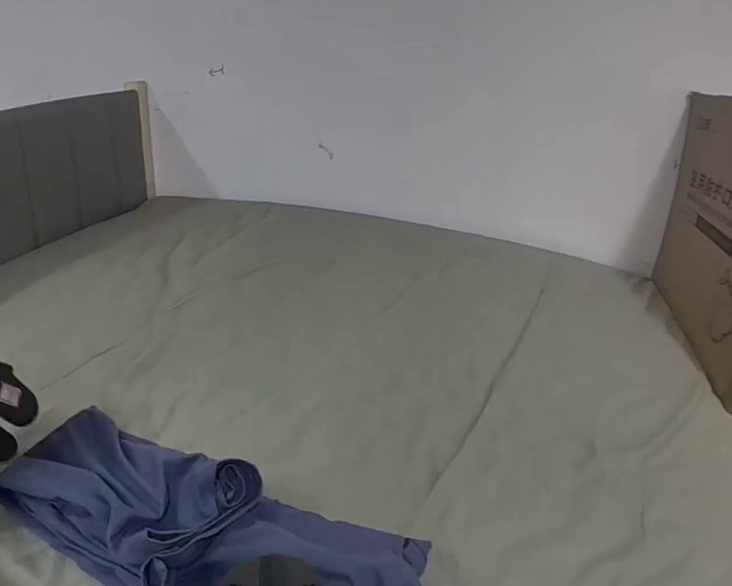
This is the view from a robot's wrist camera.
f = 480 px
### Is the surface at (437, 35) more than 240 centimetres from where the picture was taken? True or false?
false

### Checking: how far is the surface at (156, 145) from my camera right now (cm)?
around 139.6 centimetres

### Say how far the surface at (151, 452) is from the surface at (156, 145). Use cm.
around 126.9 centimetres

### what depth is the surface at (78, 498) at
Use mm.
around 325 millimetres

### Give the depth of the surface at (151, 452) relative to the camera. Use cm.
around 40.2 centimetres

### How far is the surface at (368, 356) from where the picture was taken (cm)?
around 64.8 centimetres

